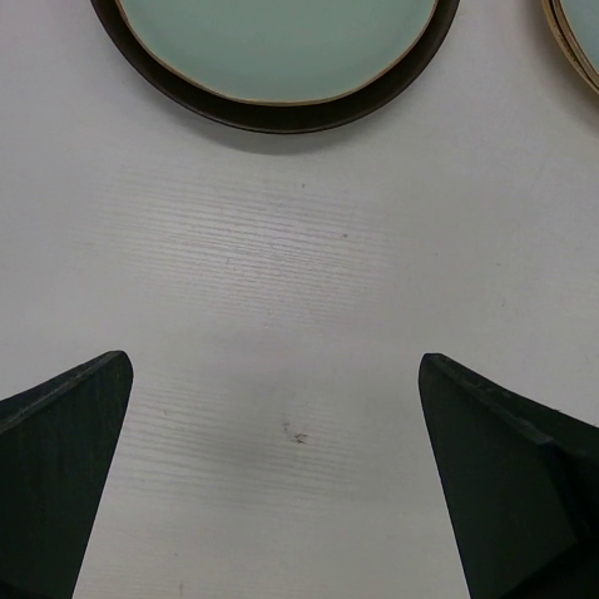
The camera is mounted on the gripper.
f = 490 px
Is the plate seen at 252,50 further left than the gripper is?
Yes
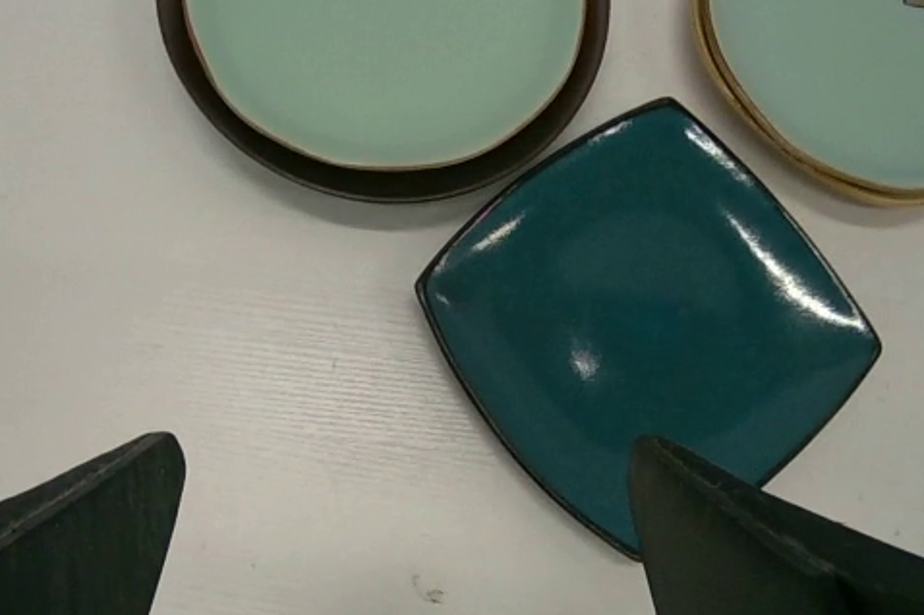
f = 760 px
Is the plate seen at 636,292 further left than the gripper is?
No
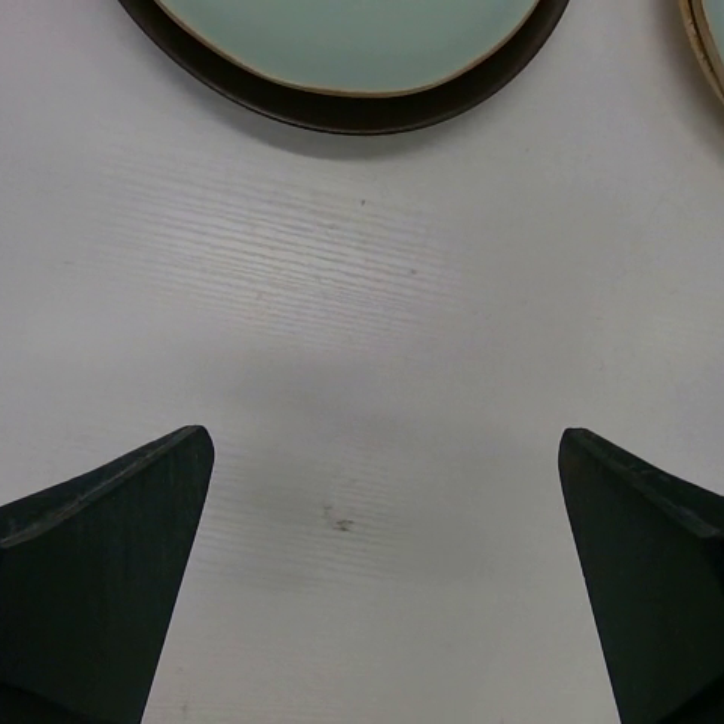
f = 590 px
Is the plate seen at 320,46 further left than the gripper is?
Yes
